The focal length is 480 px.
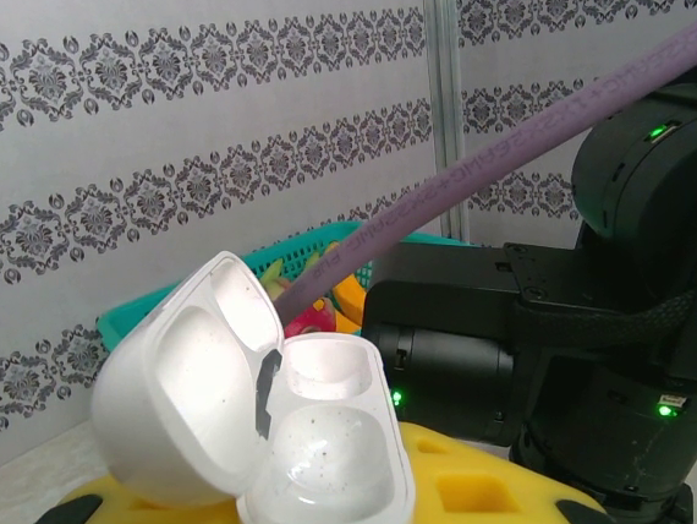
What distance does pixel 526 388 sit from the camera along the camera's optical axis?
0.161 meters

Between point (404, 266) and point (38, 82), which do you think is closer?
point (404, 266)

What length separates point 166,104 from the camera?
512 mm

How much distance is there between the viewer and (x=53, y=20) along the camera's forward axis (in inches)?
16.79

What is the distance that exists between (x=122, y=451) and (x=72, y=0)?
0.522 m

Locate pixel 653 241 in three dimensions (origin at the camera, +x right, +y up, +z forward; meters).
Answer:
(0.079, 0.005, 0.128)

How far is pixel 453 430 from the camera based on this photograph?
0.169 metres

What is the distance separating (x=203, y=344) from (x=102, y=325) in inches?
18.36

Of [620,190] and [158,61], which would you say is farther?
[158,61]

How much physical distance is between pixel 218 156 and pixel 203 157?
19 mm

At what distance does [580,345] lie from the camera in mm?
151

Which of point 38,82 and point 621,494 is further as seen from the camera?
point 38,82

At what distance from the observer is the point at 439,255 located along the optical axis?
180 millimetres

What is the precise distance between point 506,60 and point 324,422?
30.39 inches

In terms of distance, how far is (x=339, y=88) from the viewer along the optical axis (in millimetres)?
674

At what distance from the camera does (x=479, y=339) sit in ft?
0.539

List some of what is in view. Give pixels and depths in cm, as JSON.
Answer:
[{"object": "case", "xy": [322, 464], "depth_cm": 6.5}]

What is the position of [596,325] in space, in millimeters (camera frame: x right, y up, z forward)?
(74, -19, 147)
